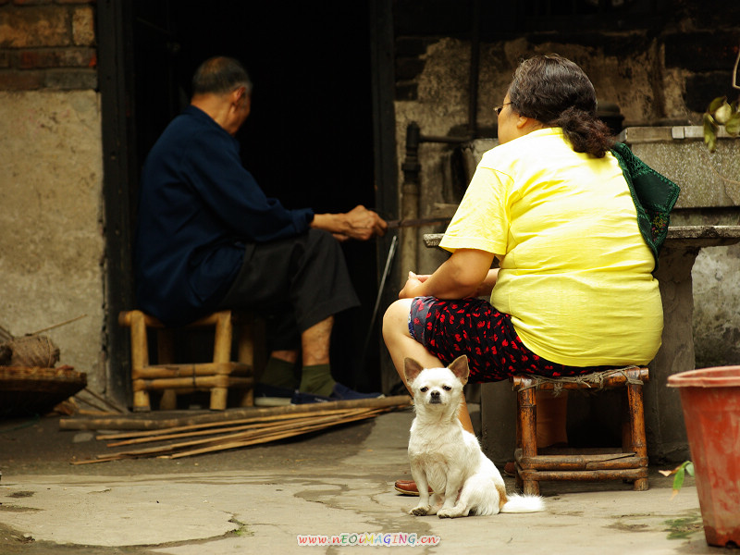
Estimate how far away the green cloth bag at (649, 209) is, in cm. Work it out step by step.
Edge pixels: (613, 143), (658, 265)
True size ≈ 39.7 cm
Apparent size = √((658 − 613)² + (265 − 143)²) = 130 px
Focal length ≈ 1890 px
Depth = focal length × true size / apparent size = 1890 × 39.7 / 130 = 577.2 cm
